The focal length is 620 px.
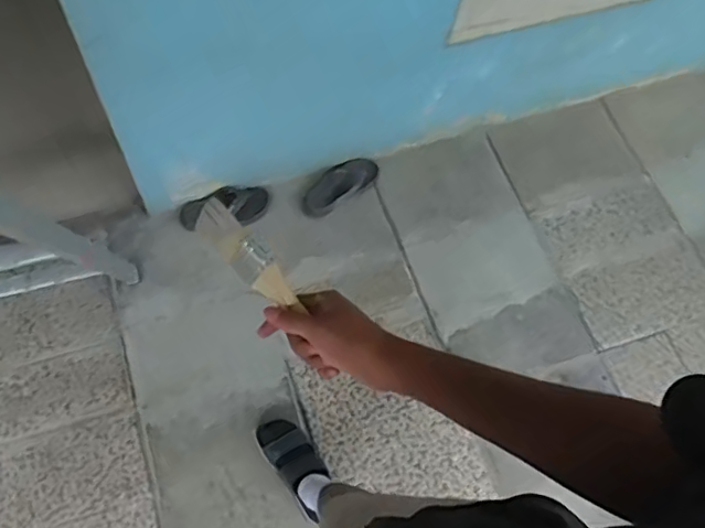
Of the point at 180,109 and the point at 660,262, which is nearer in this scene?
the point at 180,109

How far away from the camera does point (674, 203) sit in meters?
2.00

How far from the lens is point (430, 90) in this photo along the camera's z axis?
1826mm

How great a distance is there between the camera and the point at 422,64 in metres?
1.74

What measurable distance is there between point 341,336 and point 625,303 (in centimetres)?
150.2

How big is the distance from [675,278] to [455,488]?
0.92m

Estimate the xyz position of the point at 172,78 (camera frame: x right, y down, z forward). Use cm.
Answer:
(-49.1, -50.5, 165.0)

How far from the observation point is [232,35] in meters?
1.63

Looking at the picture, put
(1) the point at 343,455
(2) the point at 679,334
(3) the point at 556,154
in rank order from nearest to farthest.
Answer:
(1) the point at 343,455 → (2) the point at 679,334 → (3) the point at 556,154

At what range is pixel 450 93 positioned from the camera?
1.84 meters

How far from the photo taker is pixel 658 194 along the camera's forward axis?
201.2cm

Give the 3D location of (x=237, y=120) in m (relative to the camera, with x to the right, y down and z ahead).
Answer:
(-0.337, -0.419, 1.785)

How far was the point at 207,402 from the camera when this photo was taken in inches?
61.62

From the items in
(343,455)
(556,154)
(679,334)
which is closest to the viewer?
(343,455)

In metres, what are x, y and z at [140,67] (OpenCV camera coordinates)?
(-0.555, -0.514, 1.578)

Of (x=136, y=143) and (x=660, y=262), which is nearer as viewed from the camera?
(x=136, y=143)

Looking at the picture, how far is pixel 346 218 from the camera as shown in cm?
182.5

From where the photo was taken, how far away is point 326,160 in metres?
1.99

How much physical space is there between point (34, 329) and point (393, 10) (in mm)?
1276

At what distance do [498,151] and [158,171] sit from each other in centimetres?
105.2

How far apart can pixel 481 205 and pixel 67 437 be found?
134.1 cm

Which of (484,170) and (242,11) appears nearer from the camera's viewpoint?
(242,11)

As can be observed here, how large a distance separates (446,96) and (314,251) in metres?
0.60
